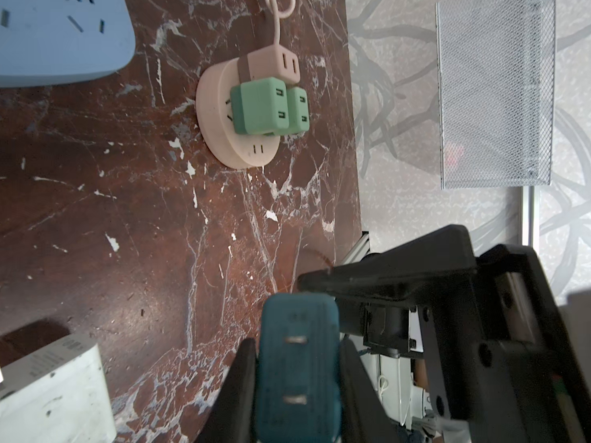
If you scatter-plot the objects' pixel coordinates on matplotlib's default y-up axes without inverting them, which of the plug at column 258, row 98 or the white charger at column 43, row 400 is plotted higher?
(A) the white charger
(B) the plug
A
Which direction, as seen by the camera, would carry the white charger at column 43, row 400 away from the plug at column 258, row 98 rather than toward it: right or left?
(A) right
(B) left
B
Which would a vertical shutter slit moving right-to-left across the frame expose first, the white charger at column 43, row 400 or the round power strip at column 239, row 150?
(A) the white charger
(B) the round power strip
B
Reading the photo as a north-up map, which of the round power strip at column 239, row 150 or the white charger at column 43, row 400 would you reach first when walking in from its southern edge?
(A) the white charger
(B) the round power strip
A
